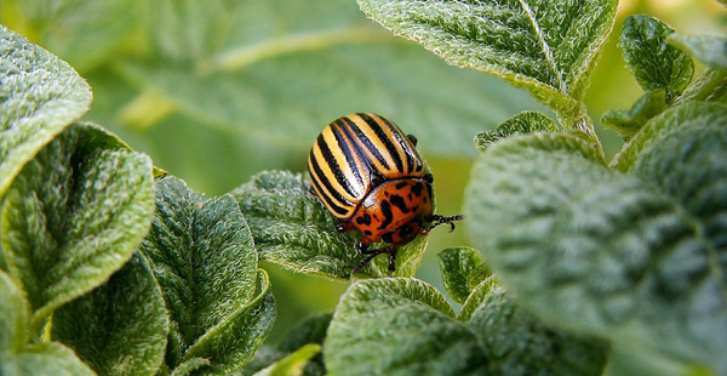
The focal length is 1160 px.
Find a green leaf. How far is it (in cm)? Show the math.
Pixel: (309, 229)
Endpoints: (232, 193), (411, 273)
Apparent span = √((411 - 232)² + (273 - 193)²) = 196 px
Physical span ≈ 1.2 cm
Depth = focal length × physical span / apparent span = 1160 × 1.2 / 196 = 7.1 cm
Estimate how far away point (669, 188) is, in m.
0.05
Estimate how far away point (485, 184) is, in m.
0.05
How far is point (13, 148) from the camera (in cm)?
5.6
